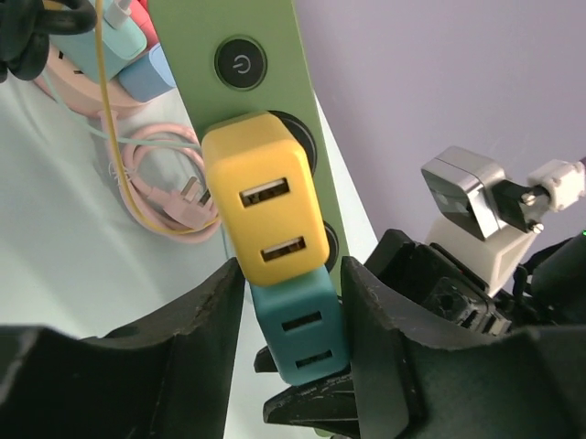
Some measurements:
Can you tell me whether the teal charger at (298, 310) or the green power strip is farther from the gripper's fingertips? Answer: green power strip
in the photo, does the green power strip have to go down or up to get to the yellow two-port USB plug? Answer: down
